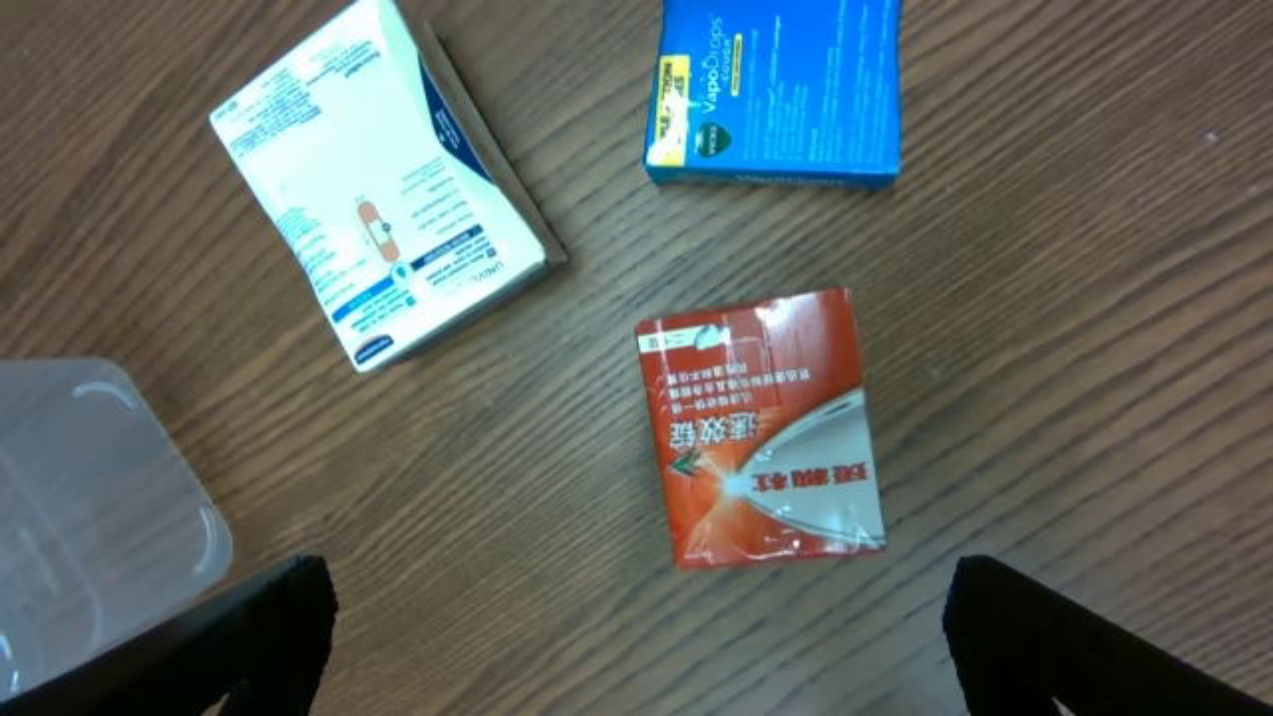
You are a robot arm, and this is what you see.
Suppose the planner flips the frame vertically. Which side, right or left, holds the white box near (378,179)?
Left
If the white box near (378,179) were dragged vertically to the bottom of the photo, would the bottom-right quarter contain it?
No
